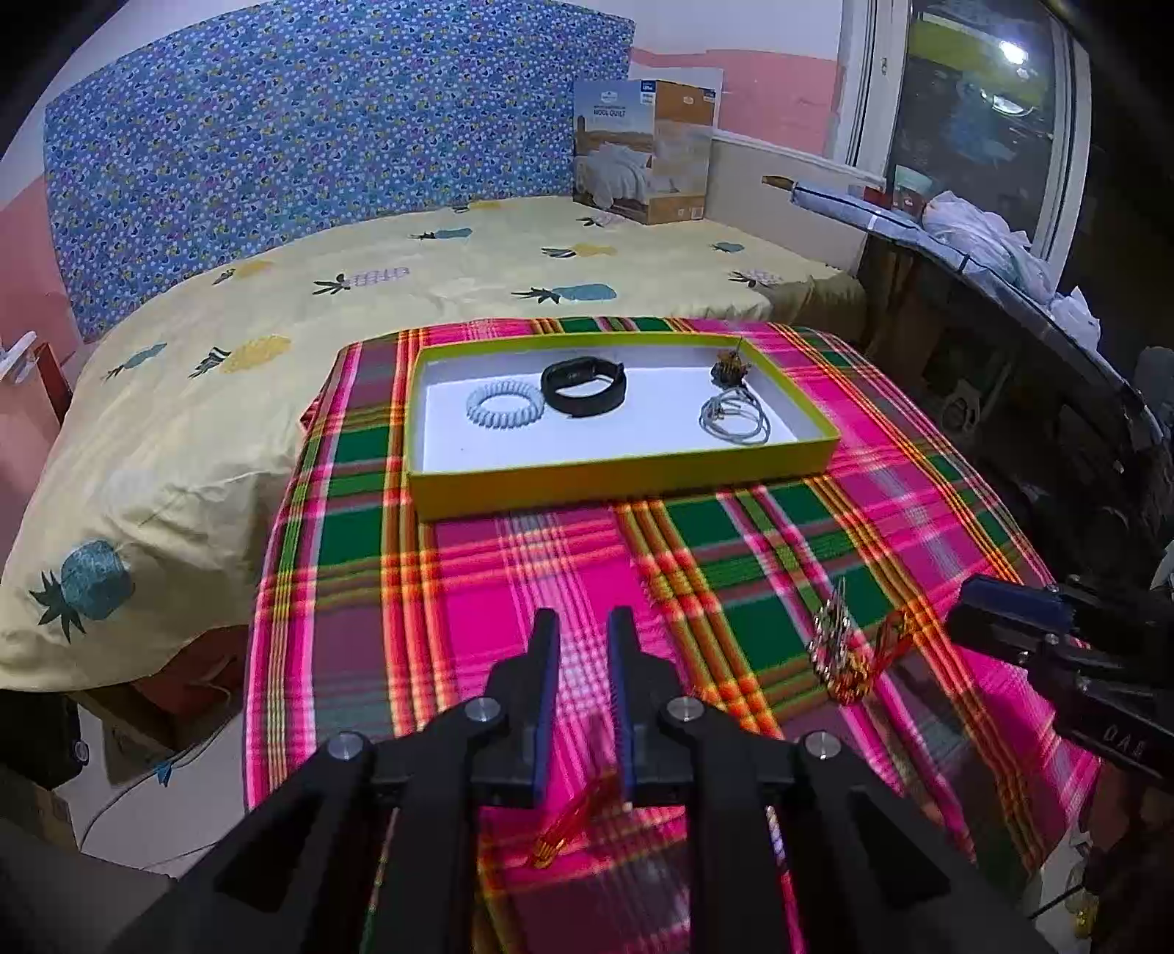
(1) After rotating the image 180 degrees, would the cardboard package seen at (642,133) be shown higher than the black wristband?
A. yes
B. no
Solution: B
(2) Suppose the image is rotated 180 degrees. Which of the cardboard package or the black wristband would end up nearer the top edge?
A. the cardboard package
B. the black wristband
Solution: B
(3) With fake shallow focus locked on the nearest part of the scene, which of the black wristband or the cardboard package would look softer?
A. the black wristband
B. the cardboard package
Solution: B
